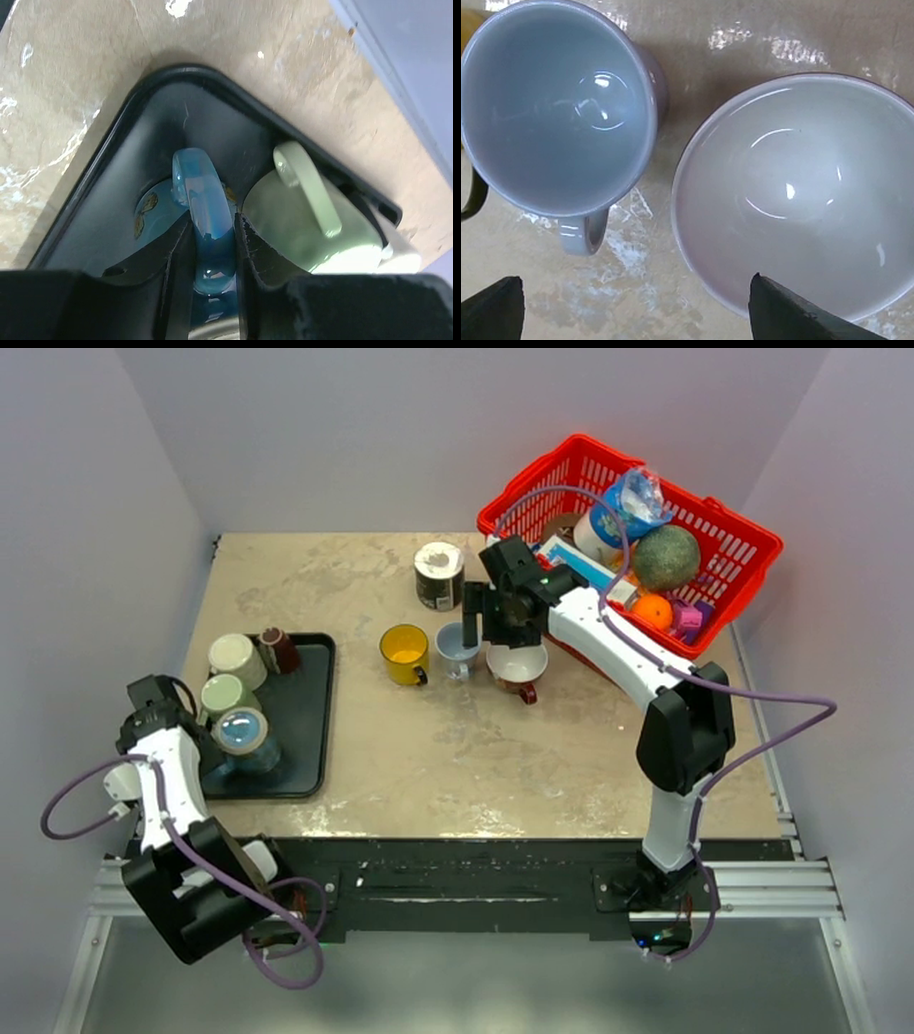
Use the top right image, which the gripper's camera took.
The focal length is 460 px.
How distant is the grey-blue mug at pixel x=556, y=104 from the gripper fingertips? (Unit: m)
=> Close to 0.131 metres.
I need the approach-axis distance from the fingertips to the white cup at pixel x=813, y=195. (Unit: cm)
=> About 9.6 centimetres, forward only.
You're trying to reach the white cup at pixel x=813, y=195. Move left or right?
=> That's right.
